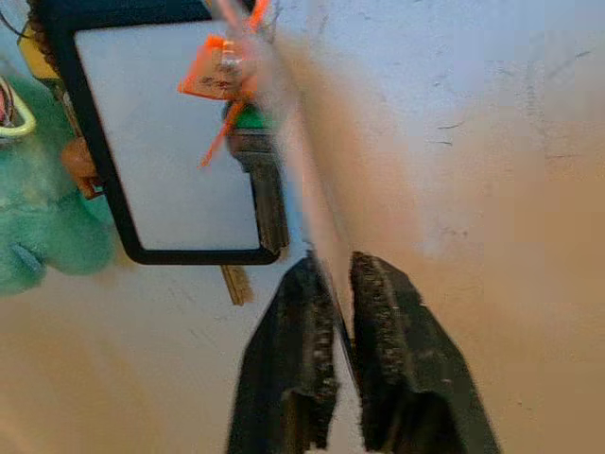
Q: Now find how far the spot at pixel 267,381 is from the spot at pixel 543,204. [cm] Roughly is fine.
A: Measured in 3D, the distance from the spot at pixel 543,204 to the spot at pixel 267,381 is 9 cm.
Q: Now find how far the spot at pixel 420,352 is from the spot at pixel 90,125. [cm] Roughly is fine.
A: Measured in 3D, the distance from the spot at pixel 90,125 to the spot at pixel 420,352 is 12 cm.
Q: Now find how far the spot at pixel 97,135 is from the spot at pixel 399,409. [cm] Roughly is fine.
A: Measured in 3D, the distance from the spot at pixel 399,409 to the spot at pixel 97,135 is 12 cm.
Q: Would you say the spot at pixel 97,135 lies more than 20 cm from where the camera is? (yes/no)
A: No
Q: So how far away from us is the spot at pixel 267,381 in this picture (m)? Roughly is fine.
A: The distance between the lens and the spot at pixel 267,381 is 0.07 m.
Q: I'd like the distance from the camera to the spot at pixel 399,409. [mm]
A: From the viewpoint of this photo, the spot at pixel 399,409 is 67 mm away.
